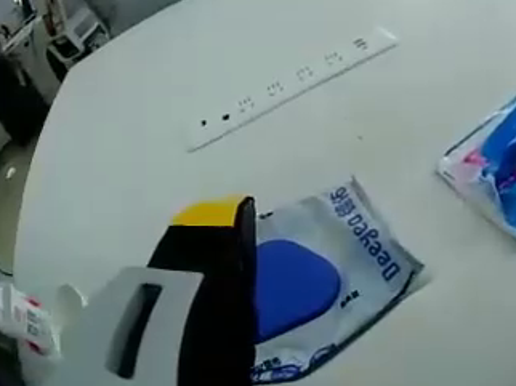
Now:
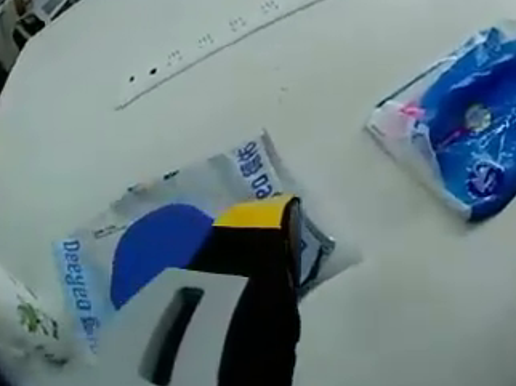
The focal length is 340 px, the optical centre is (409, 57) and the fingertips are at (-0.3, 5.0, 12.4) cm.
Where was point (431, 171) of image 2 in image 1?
[495, 208]
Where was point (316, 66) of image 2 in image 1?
[386, 117]
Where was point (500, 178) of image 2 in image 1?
out of view
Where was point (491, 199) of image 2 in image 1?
out of view
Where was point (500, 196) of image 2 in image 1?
out of view
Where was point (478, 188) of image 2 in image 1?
out of view
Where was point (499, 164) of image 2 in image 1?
out of view
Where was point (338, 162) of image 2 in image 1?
[416, 201]
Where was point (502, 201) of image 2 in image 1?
out of view
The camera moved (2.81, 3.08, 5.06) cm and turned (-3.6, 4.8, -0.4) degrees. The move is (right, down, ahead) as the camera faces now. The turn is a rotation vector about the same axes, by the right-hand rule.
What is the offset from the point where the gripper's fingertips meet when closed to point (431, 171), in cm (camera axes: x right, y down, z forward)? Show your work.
Match in image 1: (495, 208)
Lens distortion: too large to triangulate
Depth by eye ~ 17.8 cm
Right of the camera ~ 1.2 cm
Down from the camera ~ 6.2 cm
Offset = (right, down, depth) - fingertips = (1.2, 6.2, 17.8) - (-0.3, 5.0, 12.4) = (1.5, 1.2, 5.4) cm
Between the fingers? no
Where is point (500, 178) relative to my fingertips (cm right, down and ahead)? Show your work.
Match in image 1: out of view, so can't triangulate
Depth by eye ~ 17.7 cm
Right of the camera ~ 5.1 cm
Down from the camera ~ 6.8 cm
Offset = (right, down, depth) - fingertips = (5.1, 6.8, 17.7) - (-0.3, 5.0, 12.4) = (5.4, 1.8, 5.3) cm
Between the fingers? no
